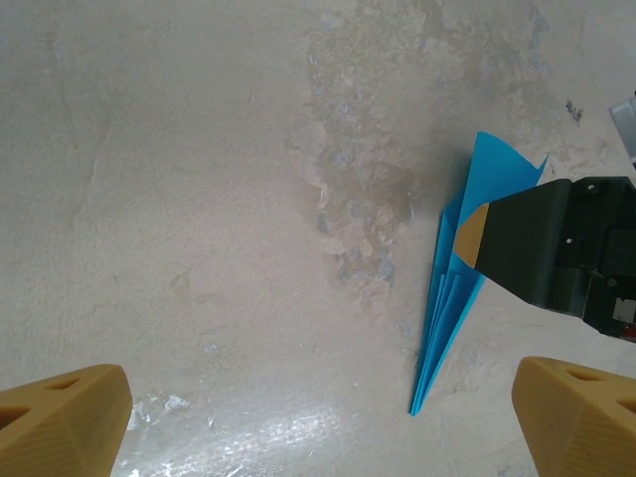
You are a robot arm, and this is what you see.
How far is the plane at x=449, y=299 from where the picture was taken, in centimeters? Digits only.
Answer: 26.2
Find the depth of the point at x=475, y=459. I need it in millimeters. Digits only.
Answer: 286
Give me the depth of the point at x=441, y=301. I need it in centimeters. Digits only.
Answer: 26.1
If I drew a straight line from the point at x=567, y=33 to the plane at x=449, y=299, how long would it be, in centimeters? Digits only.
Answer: 30.5
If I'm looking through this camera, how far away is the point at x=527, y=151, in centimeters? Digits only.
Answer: 33.0
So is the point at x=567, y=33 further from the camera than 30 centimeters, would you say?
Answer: Yes
